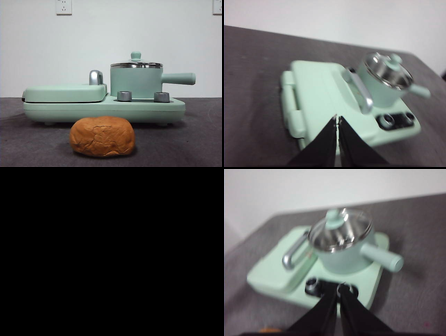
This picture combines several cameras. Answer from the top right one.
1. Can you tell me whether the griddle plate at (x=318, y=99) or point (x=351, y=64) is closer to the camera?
griddle plate at (x=318, y=99)
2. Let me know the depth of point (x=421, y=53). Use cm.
115.8
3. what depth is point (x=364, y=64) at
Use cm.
43.5
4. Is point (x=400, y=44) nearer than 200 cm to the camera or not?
yes
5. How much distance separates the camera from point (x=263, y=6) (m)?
0.596
